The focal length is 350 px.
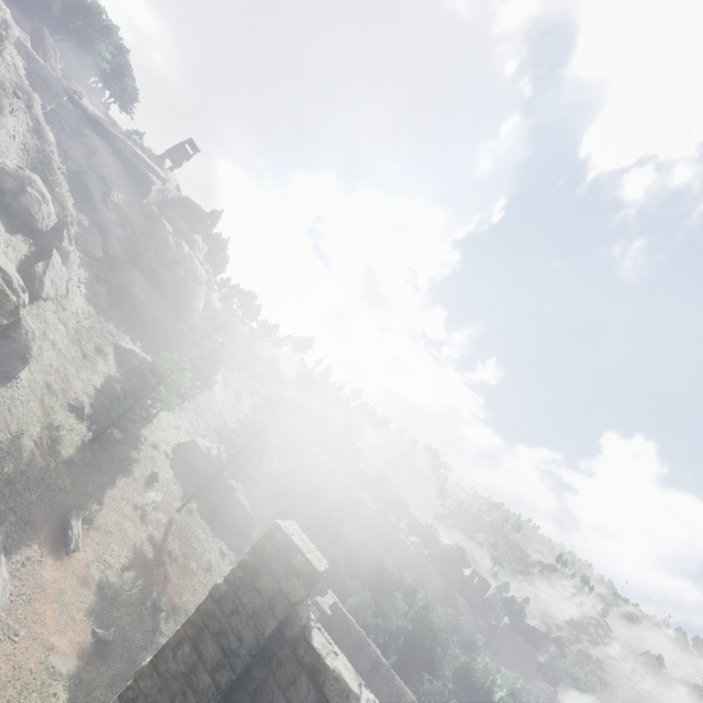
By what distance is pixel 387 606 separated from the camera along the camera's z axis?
128 ft

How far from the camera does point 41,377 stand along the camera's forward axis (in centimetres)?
2298

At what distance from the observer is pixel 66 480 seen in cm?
2111

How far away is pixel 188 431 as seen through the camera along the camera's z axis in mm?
46219

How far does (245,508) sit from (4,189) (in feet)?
116

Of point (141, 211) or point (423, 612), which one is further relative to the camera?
point (141, 211)

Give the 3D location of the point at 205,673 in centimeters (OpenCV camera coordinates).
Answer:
(-247, 547, 596)

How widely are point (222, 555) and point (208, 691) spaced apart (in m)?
32.5

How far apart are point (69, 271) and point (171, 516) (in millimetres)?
23438

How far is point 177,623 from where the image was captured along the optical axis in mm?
22250

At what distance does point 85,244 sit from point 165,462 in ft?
94.8

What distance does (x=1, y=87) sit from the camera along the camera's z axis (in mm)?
25016

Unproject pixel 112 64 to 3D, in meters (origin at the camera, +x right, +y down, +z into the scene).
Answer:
(-52.42, -63.03, 77.12)

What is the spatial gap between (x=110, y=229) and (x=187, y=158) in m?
39.5

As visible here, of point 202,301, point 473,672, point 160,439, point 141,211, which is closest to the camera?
point 160,439

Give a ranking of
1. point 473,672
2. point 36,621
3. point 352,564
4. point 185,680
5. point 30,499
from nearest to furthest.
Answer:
1. point 185,680
2. point 36,621
3. point 30,499
4. point 352,564
5. point 473,672

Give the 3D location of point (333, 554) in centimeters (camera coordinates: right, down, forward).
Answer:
(-200, 2232, 3872)

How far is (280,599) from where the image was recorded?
6340 mm

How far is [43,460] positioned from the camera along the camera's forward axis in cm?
1978

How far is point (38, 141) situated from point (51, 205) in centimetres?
749

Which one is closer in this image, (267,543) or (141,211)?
(267,543)

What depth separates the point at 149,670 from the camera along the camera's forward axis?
6082mm

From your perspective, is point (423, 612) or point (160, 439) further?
point (423, 612)
